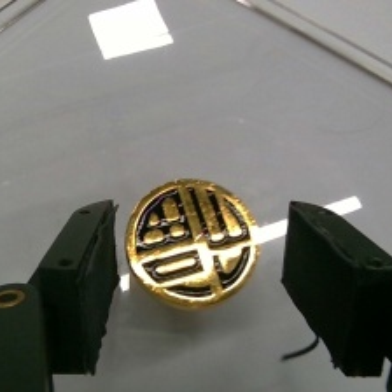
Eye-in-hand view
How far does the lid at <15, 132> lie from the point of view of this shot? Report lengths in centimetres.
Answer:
14.5 centimetres
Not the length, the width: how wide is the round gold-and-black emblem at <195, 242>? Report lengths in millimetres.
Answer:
32 millimetres
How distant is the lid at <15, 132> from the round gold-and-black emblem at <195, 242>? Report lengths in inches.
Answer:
3.6 inches
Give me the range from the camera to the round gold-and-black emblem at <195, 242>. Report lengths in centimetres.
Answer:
9.3 centimetres
